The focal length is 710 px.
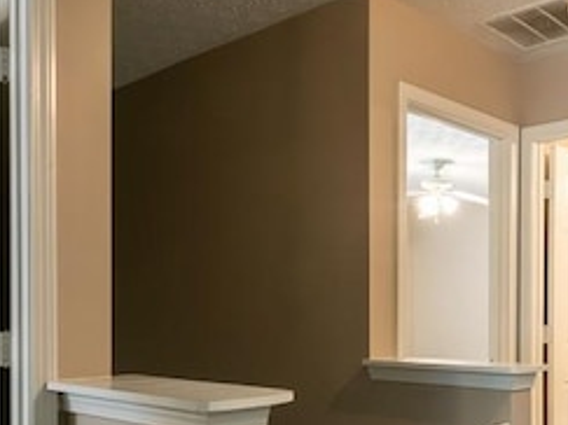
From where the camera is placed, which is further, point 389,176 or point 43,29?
point 389,176

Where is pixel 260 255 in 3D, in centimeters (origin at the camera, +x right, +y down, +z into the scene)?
(-9, 21, 336)

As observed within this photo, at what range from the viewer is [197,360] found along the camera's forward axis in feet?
12.2

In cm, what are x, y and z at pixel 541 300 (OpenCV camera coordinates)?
(127, 42, 334)

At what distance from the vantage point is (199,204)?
3801 millimetres

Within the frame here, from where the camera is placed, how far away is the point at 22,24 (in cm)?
202

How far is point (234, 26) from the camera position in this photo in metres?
3.44

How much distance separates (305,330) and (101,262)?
1.23 meters

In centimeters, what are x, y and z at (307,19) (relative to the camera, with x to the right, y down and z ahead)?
(13, -80, 322)

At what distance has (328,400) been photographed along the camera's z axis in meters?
2.92

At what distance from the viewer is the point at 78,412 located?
1831mm

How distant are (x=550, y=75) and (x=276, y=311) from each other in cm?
173

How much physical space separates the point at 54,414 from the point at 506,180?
232 cm

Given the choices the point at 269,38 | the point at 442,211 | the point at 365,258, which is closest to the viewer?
the point at 365,258

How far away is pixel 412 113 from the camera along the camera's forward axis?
3.08 metres

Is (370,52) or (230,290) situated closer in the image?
(370,52)

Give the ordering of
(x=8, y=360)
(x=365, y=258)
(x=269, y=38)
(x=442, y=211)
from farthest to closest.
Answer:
(x=442, y=211) → (x=269, y=38) → (x=365, y=258) → (x=8, y=360)

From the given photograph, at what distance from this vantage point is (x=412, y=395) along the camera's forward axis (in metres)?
2.65

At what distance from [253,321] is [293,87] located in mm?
1059

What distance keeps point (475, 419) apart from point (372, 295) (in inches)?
26.4

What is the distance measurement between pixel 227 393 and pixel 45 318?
1.99 ft

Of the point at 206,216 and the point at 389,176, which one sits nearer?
the point at 389,176

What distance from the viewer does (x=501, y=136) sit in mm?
3390
